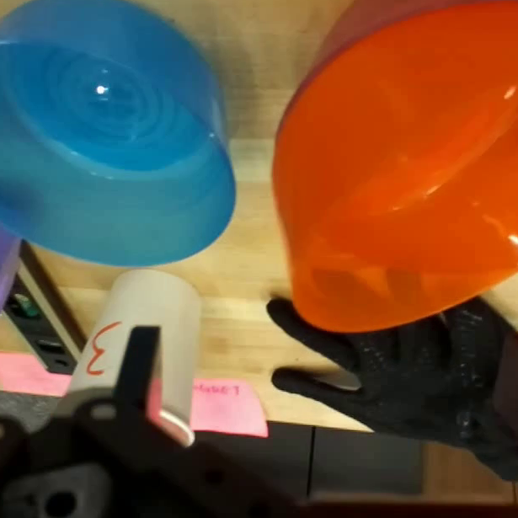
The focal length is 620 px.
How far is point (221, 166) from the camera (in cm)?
23.6
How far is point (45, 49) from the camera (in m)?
0.243
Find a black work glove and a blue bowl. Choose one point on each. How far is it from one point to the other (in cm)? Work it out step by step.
Black work glove: at (423, 365), depth ≈ 35.5 cm
Blue bowl: at (74, 112), depth ≈ 27.1 cm
Offset across the image ≈ 21.8 cm
Depth offset = 35.5 - 27.1 = 8.4 cm
Distance = sqrt(offset across the image^2 + depth offset^2) = sqrt(21.8^2 + 8.4^2) = 23.4 cm
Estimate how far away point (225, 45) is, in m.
0.232
